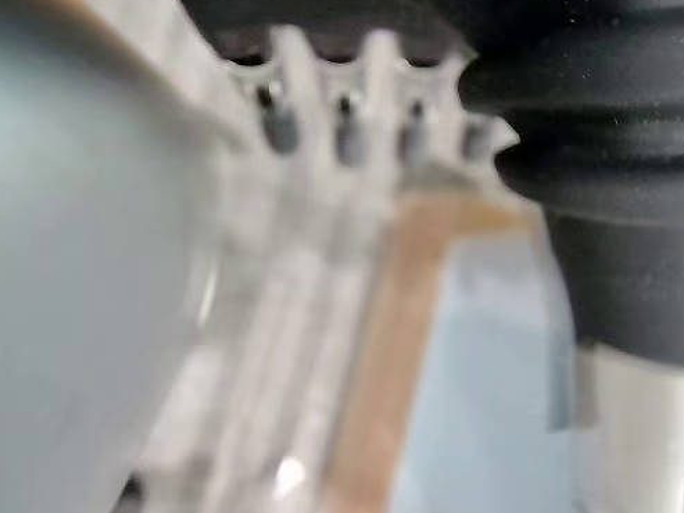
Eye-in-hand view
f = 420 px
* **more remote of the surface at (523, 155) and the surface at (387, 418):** surface at (387, 418)
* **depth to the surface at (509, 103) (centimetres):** 6.2
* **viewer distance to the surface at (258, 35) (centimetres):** 9.0
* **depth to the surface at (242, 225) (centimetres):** 60.1
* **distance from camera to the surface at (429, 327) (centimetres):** 52.9
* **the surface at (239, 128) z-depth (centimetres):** 58.7
